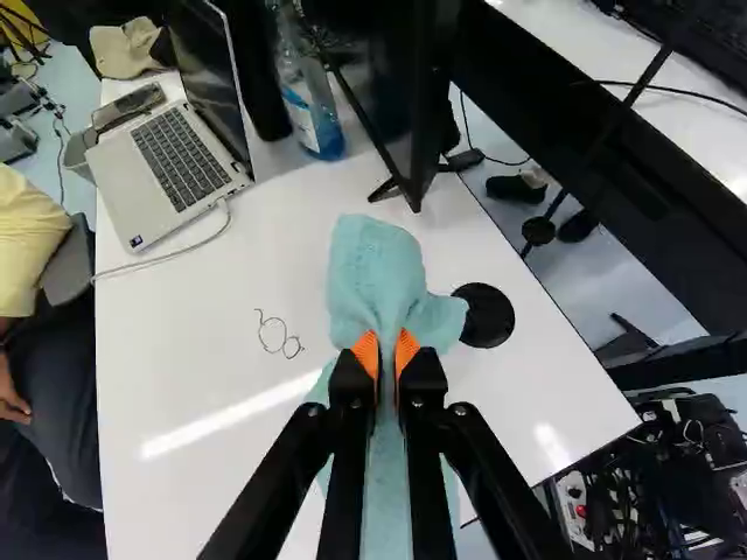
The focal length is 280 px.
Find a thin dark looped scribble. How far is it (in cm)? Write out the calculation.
Location: (281, 337)
Endpoints: (261, 345), (285, 324)
Span in pixels = sqrt((285 - 261)^2 + (345 - 324)^2) = 32 px
Real span: about 4.0 cm
Distance = focal length * real span / span in pixels = 280 * 4.0 / 32 = 35.0 cm
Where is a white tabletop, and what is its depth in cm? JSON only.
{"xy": [175, 373], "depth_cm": 35.6}
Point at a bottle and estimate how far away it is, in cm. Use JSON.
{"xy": [309, 99], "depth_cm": 40.4}
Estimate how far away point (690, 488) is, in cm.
66.8
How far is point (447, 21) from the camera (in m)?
0.220
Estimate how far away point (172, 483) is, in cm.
30.5
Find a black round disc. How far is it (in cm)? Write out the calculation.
Location: (483, 315)
Endpoints: (479, 282), (490, 348)
Span in pixels = sqrt((490 - 479)^2 + (348 - 282)^2) = 67 px
Real span: about 8.9 cm
Distance = focal length * real span / span in pixels = 280 * 8.9 / 67 = 37.2 cm
